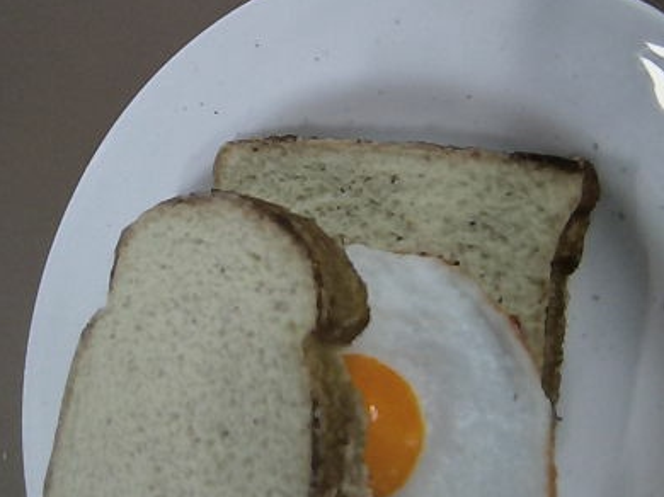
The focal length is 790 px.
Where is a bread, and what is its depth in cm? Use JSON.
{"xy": [205, 465], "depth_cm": 14.5}
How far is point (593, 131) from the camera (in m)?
0.19
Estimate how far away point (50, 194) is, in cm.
33.0
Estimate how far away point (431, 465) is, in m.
0.18
